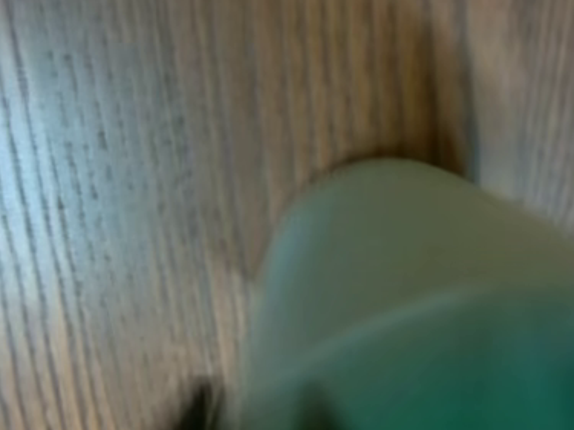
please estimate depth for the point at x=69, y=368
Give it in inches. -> 5.9 in or so.
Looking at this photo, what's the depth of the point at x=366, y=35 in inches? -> Maybe 4.6 in.
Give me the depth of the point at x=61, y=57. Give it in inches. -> I'd estimate 4.6 in.
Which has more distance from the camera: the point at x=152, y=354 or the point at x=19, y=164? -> The point at x=152, y=354 is further away.
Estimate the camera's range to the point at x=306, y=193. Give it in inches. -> It's about 5.2 in away.
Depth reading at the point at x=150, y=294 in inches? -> 5.5 in from the camera.
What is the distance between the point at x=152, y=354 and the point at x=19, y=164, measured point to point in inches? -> It comes to 2.6 in.
